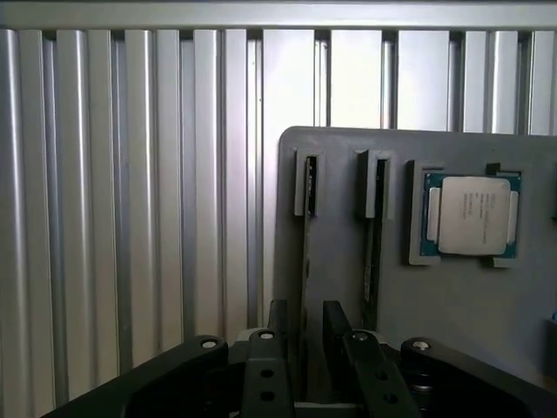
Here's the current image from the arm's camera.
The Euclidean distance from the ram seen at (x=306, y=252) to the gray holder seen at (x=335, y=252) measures 0.9 inches.
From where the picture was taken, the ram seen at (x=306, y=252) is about 7.2 inches away.
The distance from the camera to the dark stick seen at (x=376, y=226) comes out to 7.0 inches.
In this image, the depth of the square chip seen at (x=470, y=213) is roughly 7.2 inches.
